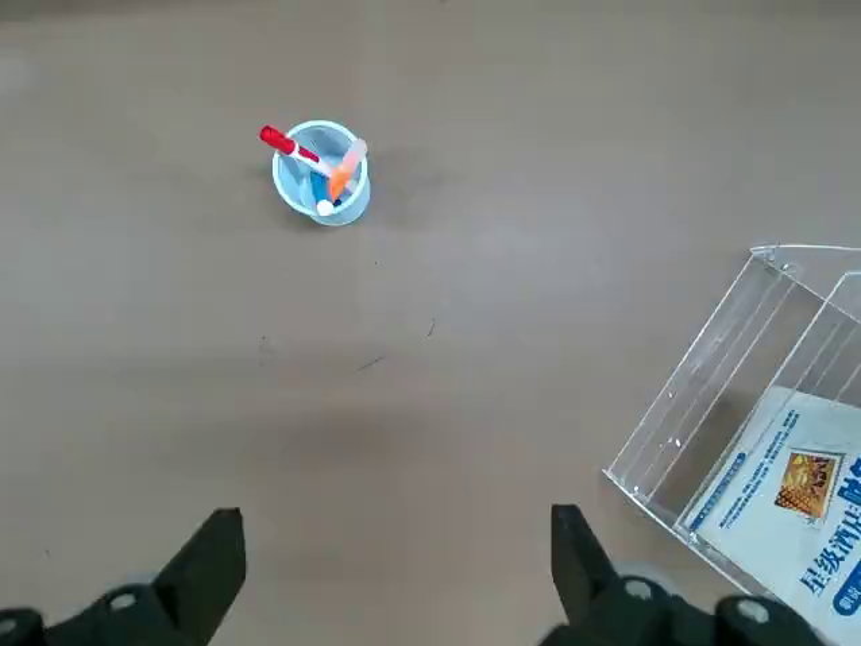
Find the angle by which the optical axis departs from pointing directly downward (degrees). 2°
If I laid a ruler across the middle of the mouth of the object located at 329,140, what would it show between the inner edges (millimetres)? 83 mm
